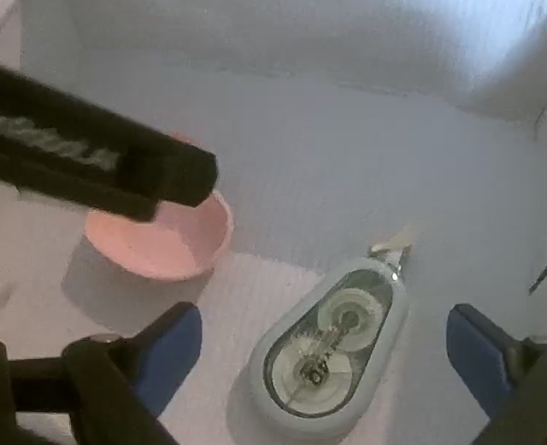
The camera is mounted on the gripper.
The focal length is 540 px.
Q1. What's the camera's distance to the surface at column 268, row 198? Round it.
A1. 27cm

Q2. Compared with the surface at column 345, row 87, is the surface at column 340, row 363 closer to the camera? (Y/N)
A2. Y

Q3. What's the distance between the surface at column 268, row 198 and the surface at column 526, row 103? Round it.
A3. 14cm

Q4. what is distance of the surface at column 69, row 404 to the camera
Round it.
A4. 8cm

Q5. Kindly provide the distance between the surface at column 345, row 87 and the surface at column 229, row 276. Round it.
A5. 12cm

